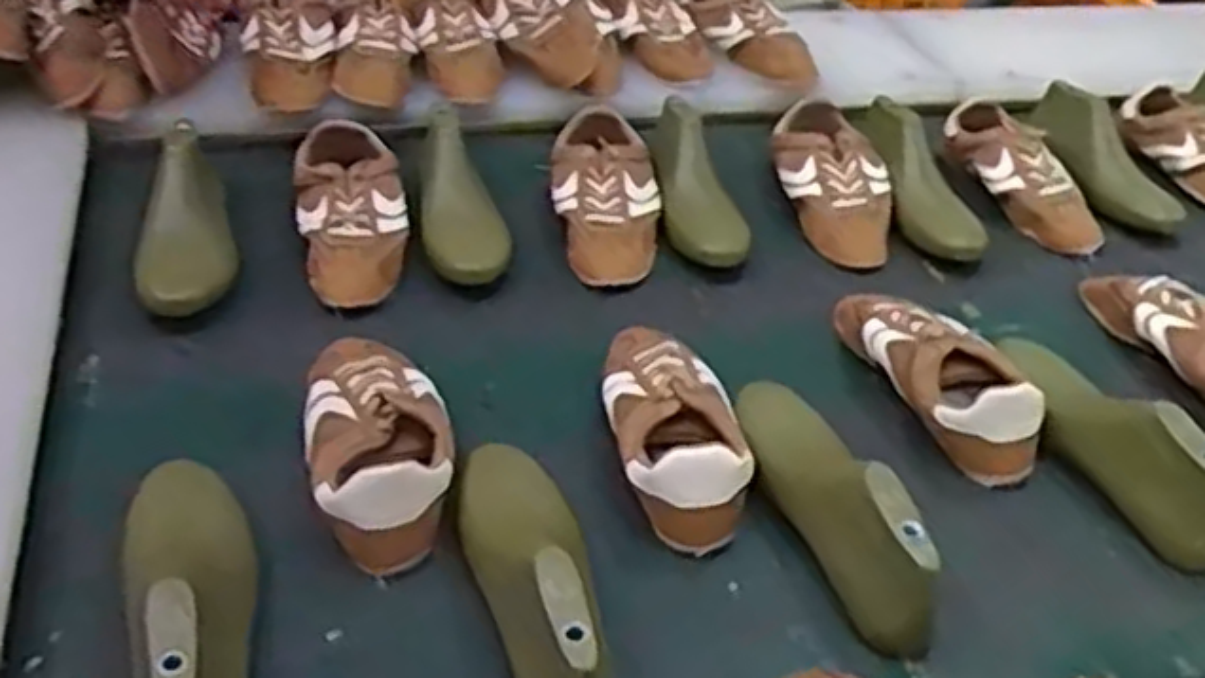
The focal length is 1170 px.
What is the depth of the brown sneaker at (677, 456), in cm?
91.4
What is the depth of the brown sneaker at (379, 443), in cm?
87.5
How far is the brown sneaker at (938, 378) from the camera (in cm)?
99.0
